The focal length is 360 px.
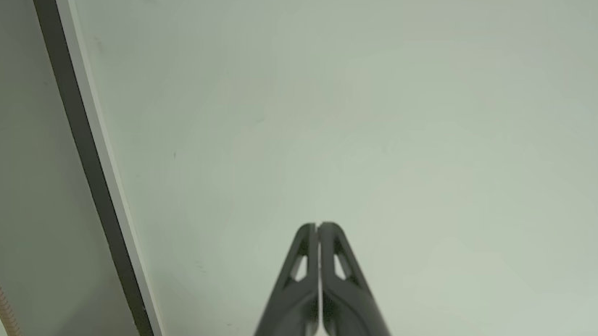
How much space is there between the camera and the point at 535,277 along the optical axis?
2.538 ft

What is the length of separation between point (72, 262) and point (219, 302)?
341mm

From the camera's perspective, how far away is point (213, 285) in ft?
2.797

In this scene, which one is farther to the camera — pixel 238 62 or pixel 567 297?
pixel 567 297

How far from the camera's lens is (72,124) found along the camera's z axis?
2.316ft

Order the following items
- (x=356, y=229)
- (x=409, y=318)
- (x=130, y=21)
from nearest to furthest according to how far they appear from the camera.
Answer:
(x=130, y=21) → (x=356, y=229) → (x=409, y=318)

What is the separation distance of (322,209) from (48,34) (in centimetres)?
59.3

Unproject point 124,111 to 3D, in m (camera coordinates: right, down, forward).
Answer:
(-0.331, -0.107, 0.691)

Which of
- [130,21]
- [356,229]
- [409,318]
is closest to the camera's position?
[130,21]

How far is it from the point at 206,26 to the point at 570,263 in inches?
35.54

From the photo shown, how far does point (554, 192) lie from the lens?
27.12 inches

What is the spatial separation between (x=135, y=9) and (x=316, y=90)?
1.082ft

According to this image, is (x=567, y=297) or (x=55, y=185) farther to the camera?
(x=567, y=297)

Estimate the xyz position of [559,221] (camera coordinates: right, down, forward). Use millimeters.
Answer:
(554, 113, 713)

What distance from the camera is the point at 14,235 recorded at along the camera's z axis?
1.882 ft

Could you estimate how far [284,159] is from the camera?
70.7 cm

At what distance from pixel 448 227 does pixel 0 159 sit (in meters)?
0.821

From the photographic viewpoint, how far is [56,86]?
0.675m

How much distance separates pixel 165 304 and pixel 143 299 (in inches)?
2.16

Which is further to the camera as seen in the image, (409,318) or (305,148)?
(409,318)

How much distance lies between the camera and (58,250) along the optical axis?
0.670m

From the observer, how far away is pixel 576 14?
0.568 metres

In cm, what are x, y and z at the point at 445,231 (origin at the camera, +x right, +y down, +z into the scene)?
(31.8, 13.7, 74.5)
